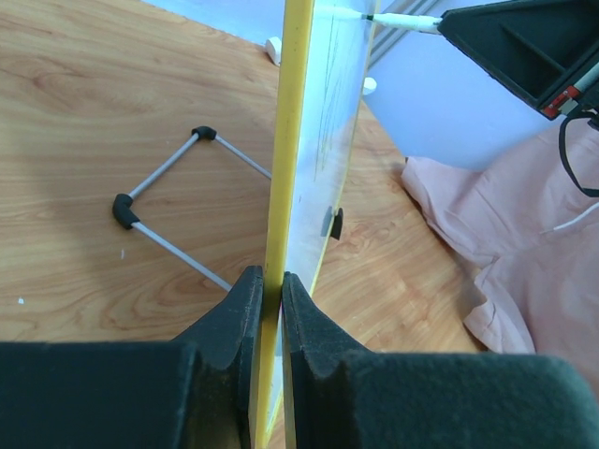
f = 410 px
- I need to know which is nearer the camera, point (474, 172) or point (587, 295). Tell me briefly.
- That's point (587, 295).
- Estimate the distance between the camera and point (213, 77). Tell me briefly.
- The camera is 44.9 cm from point (213, 77).
- In this image, which is closer: point (234, 278) or point (211, 28)? Tell me briefly.
- Point (234, 278), I think.
- Need depth of point (347, 296) from the camera. Tell me briefly.
- Maybe 39.0 cm.
